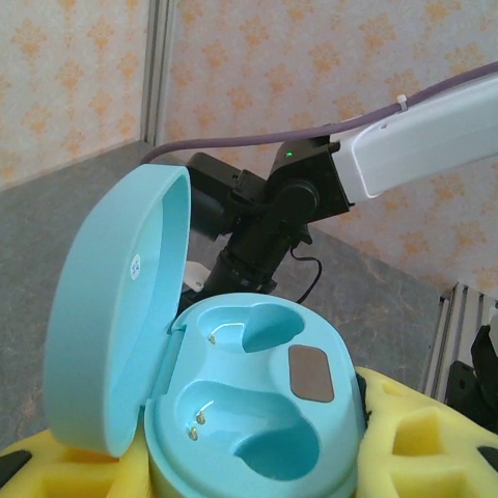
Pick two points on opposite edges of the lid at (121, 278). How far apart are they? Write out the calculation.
Physical size ~ 4.7 cm
Edges: (79, 447), (150, 165)
Size in pixels = sqrt((150 - 79)**2 + (447 - 165)**2) = 291 px
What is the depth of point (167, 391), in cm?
7.1
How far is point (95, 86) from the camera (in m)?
0.758
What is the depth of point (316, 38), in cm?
69.0
